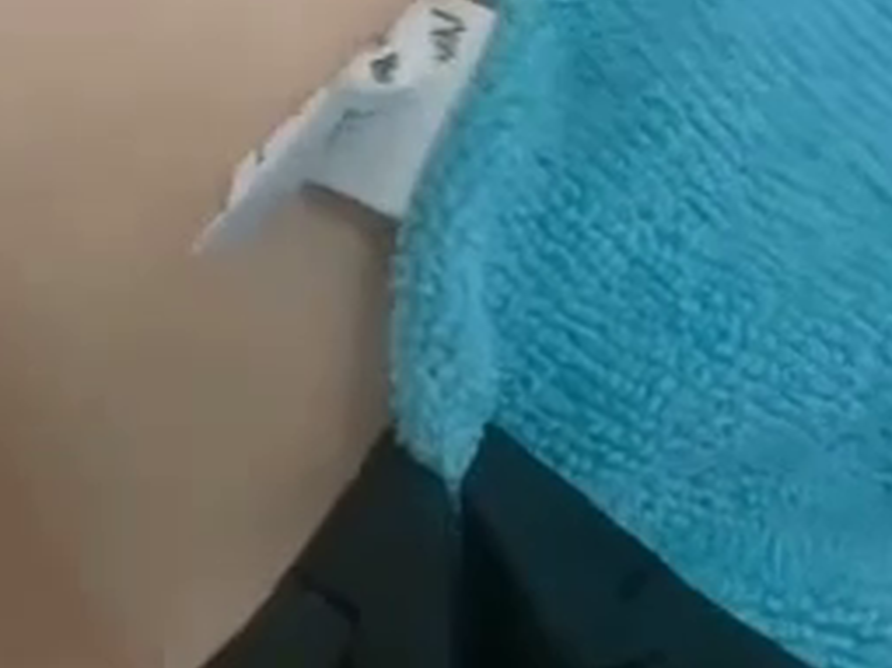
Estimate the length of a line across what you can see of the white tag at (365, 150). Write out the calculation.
Actual span ≈ 1.3 cm
Edges: (316, 96), (411, 199)
Apparent span = √((411 − 316)² + (199 − 96)²) = 140 px
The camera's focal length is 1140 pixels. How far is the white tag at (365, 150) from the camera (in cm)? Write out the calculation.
Distance from the camera = focal length × actual span / apparent span = 1140 × 1.3 / 140 = 10.6 cm
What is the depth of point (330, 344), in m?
0.106
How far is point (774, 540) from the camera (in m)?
0.112
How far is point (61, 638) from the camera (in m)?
0.104
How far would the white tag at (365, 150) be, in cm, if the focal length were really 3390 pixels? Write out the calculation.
Distance from the camera = focal length × actual span / apparent span = 3390 × 1.3 / 140 = 31.5 cm
